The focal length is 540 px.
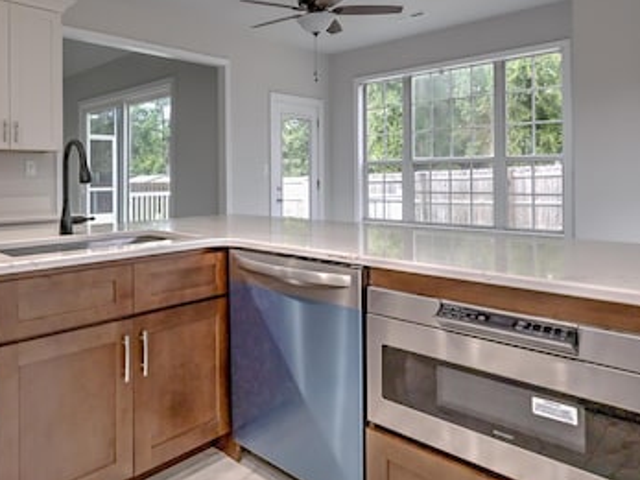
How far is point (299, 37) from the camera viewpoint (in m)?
5.59

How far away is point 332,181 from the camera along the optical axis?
6464 mm

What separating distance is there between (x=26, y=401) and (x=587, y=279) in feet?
4.85

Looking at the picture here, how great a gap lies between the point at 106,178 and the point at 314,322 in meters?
5.97

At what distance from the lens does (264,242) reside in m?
1.89

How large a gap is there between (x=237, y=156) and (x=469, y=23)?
258 cm

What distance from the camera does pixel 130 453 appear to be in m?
1.71

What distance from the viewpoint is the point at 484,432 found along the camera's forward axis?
147cm

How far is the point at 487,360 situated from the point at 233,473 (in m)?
1.12

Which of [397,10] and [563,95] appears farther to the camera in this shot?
[563,95]

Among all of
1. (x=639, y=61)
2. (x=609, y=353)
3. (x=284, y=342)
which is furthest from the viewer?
(x=639, y=61)

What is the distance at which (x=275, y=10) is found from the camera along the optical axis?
15.3 feet

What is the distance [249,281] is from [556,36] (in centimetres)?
422

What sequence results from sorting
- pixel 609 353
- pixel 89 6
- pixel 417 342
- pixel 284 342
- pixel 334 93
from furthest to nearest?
pixel 334 93
pixel 89 6
pixel 284 342
pixel 417 342
pixel 609 353

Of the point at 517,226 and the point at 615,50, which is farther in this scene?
the point at 517,226

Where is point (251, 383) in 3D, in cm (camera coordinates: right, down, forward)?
(-26, 53, 198)

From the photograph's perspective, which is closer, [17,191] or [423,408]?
[423,408]

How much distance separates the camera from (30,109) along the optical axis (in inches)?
130

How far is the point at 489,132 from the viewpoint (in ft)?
17.8

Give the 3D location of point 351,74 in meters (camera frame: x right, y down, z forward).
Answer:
(0.33, -1.90, 6.26)

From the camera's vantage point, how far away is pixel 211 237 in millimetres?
1991

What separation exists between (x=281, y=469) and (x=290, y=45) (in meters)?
4.83

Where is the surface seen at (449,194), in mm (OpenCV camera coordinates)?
(1280, -469, 5756)
